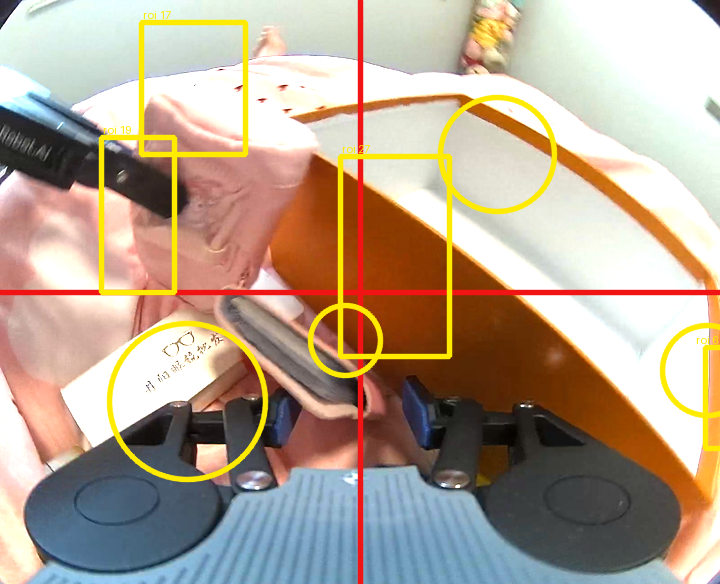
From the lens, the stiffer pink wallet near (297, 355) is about 120 millimetres away.
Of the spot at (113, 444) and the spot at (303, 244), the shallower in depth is the spot at (113, 444).
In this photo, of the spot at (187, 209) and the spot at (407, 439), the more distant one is the spot at (407, 439).
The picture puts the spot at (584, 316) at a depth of 262 millimetres.
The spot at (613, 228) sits 222 millimetres from the camera.
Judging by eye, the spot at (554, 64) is 1275 millimetres from the camera.
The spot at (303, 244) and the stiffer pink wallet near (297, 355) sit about 96 millimetres from each other.
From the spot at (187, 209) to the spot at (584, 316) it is 321 millimetres.
